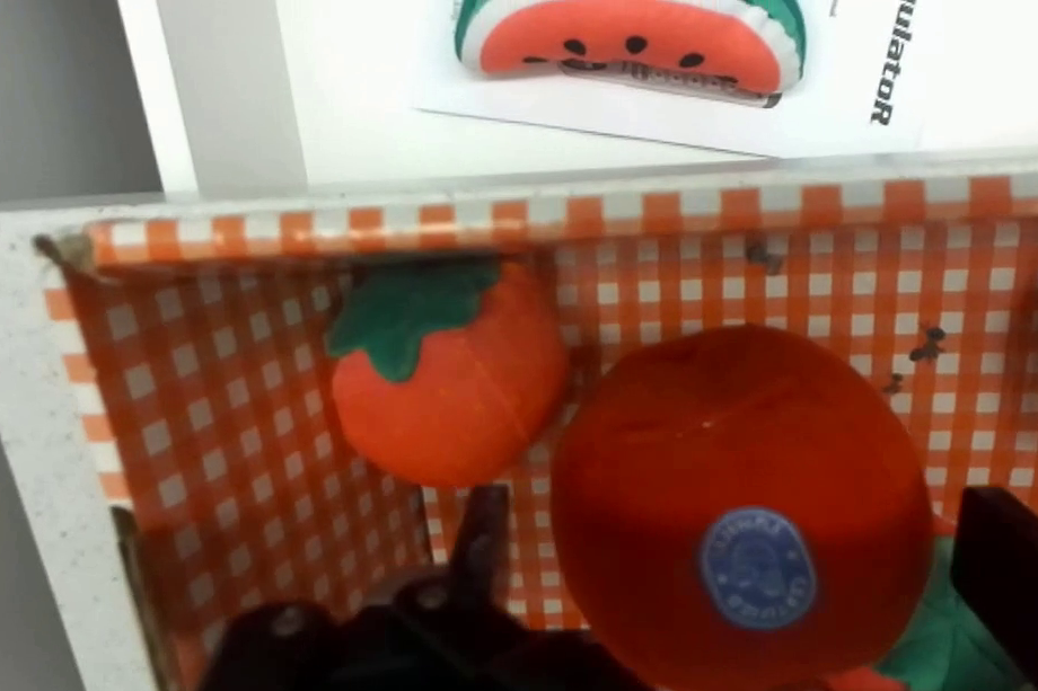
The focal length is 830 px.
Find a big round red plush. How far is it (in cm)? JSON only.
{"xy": [722, 475], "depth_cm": 15.6}
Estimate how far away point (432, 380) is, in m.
0.173
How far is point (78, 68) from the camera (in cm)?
40.0
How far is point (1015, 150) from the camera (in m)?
0.344
